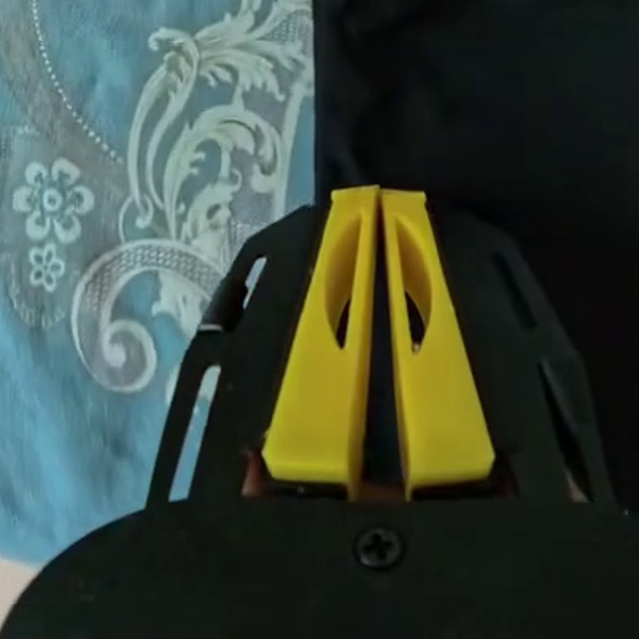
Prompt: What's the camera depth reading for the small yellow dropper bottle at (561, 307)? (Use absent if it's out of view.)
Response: absent

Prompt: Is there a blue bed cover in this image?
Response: Yes

